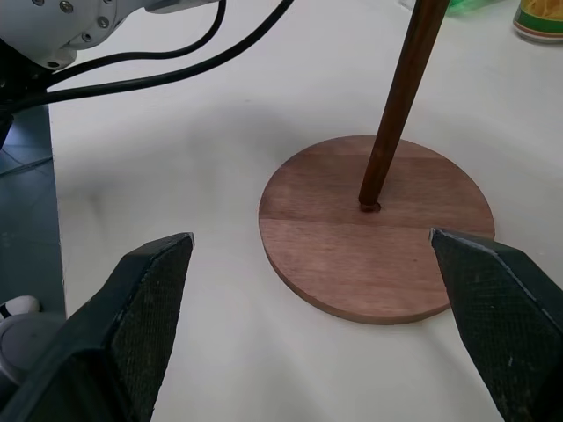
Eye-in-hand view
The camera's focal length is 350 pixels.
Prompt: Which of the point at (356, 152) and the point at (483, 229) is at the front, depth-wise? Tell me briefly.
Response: The point at (483, 229) is closest.

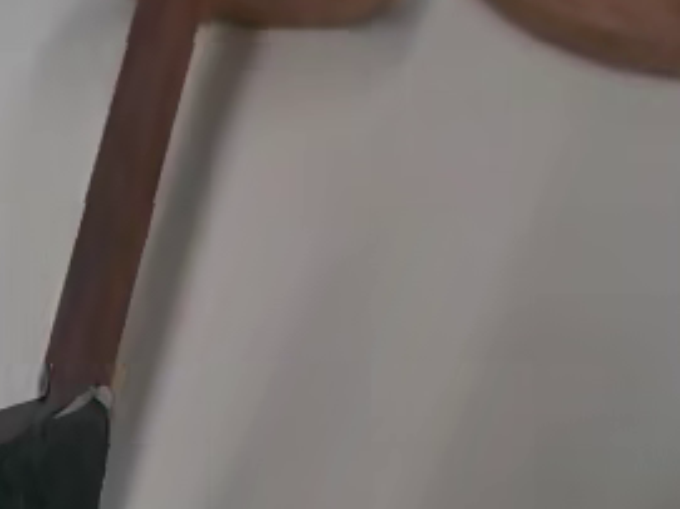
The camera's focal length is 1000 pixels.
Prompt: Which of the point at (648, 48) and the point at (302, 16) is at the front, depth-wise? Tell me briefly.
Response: The point at (648, 48) is closest.

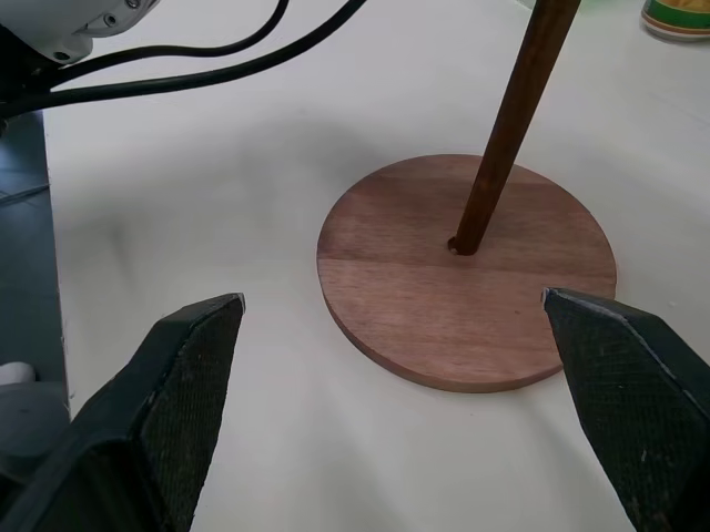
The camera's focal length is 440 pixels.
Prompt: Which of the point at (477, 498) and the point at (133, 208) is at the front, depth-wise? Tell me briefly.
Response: The point at (477, 498) is closest.

